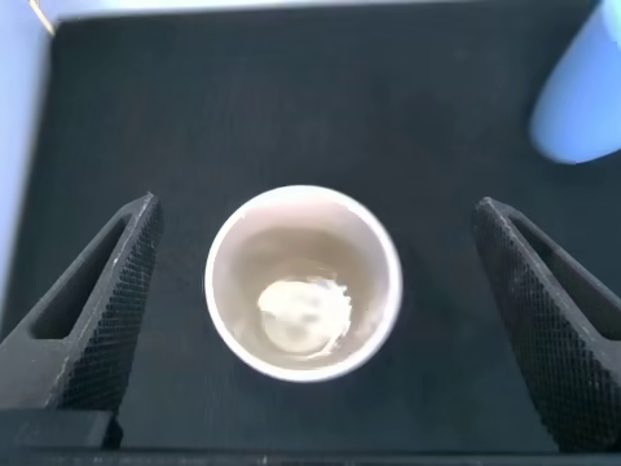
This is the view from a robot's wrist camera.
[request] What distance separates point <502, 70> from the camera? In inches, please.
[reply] Approximately 14 inches.
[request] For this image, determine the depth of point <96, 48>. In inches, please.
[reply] The depth is 14 inches.
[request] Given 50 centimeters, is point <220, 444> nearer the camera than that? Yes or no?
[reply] Yes
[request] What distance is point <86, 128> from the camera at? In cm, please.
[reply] 32 centimeters, roughly.
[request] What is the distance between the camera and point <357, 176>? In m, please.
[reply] 0.31 meters from the camera.
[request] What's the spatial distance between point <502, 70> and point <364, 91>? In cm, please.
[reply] About 11 centimeters apart.
